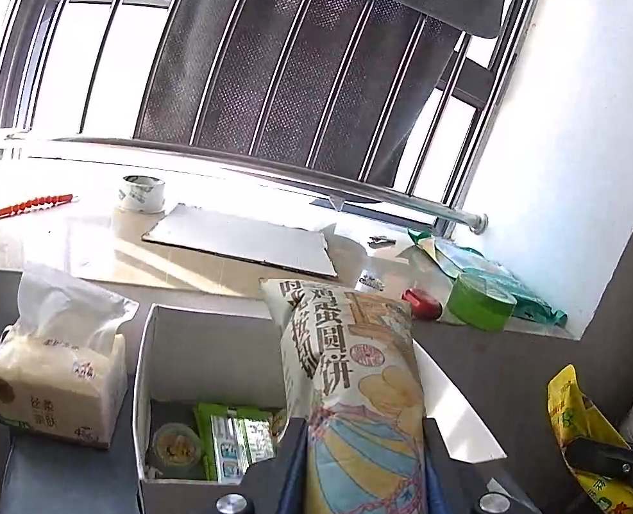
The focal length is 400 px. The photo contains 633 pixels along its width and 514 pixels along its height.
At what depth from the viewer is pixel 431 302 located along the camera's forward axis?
0.513 metres

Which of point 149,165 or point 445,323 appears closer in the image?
point 445,323

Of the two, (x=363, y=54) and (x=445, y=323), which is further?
(x=363, y=54)

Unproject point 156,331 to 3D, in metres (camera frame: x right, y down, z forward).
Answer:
(-0.160, 0.068, 0.365)

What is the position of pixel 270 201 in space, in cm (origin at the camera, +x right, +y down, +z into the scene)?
(-10.6, -12.8, 89.6)

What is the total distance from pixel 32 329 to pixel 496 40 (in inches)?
47.56

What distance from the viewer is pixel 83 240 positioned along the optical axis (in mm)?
461

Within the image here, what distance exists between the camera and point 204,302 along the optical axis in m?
0.414

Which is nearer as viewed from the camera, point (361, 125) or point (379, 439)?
point (379, 439)

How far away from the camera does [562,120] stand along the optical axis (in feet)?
2.551

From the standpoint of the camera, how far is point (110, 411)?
0.321 meters

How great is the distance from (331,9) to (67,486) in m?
0.899

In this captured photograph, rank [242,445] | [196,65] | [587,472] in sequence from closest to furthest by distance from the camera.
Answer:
[587,472] → [242,445] → [196,65]

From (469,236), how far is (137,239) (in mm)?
865

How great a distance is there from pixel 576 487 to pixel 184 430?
4.365 ft

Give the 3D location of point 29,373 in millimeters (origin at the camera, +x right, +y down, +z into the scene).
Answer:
(-264, 89, 276)

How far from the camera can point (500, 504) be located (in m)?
0.065

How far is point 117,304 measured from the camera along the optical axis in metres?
0.364

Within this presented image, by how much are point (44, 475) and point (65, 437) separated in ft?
0.154

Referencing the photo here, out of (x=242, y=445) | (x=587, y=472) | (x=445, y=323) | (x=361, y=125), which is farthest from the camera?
(x=361, y=125)

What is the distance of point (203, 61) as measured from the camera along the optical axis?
72.0cm

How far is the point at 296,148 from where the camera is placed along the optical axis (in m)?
0.844

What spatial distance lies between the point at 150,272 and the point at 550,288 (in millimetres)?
772
